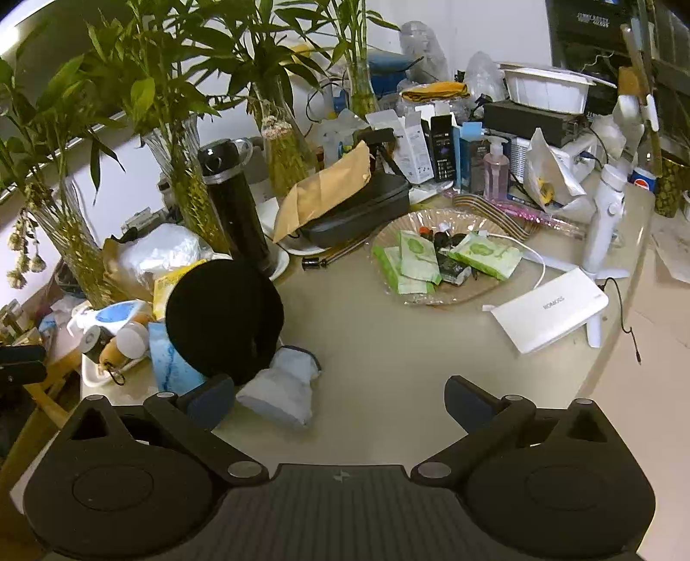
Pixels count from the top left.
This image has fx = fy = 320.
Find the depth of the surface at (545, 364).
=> 12.7 in
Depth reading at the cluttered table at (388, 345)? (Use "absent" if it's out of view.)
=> 15.5 in
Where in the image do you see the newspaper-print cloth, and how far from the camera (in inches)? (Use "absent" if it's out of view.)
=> absent
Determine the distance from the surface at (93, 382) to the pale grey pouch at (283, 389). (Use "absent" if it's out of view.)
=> 14.2 in
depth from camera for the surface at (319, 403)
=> 13.8 in
